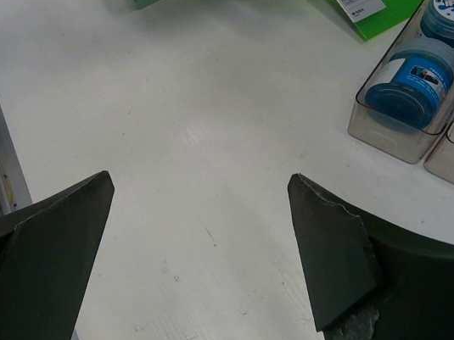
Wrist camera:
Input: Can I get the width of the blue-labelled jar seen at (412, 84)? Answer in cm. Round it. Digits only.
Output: 6
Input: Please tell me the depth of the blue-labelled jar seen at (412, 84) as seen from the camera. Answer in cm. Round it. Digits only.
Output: 30
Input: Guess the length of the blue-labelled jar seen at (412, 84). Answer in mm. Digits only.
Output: 87
